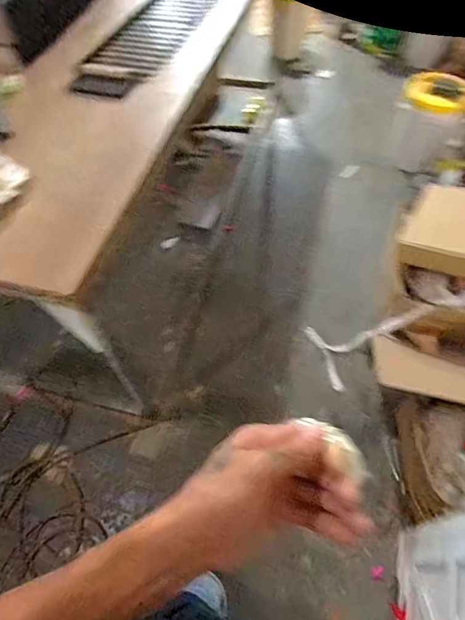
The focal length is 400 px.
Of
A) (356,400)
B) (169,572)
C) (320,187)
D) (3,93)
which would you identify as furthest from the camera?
(320,187)

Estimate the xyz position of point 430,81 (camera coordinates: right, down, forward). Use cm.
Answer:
(94.4, -108.8, 195.8)

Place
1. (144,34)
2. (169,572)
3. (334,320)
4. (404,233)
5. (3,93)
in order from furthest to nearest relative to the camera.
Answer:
(334,320) > (404,233) > (144,34) > (3,93) > (169,572)

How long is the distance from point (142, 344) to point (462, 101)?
1881 mm

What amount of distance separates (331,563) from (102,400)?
0.954 m

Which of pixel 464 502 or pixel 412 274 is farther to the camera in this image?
pixel 412 274

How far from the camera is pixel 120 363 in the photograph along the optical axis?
5.057 ft

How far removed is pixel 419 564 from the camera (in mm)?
1124

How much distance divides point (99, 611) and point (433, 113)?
7.584ft

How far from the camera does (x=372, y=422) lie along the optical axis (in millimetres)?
1542

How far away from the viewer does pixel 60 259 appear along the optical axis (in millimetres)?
1104

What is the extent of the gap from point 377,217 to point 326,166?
69.2 centimetres

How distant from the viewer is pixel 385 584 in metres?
1.214

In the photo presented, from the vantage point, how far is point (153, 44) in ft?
4.425

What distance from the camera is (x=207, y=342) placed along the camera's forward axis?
1711 mm

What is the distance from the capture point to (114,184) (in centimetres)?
106.6

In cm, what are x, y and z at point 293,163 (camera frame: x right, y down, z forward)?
(35.0, -84.0, 234.2)

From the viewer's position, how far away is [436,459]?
1218 millimetres

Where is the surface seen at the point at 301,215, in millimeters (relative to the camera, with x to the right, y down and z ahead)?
(421, -577, 2482)

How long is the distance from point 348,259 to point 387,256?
0.558ft

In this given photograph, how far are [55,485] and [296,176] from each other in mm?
1982

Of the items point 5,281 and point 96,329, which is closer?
point 5,281

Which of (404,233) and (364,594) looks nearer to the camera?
(364,594)
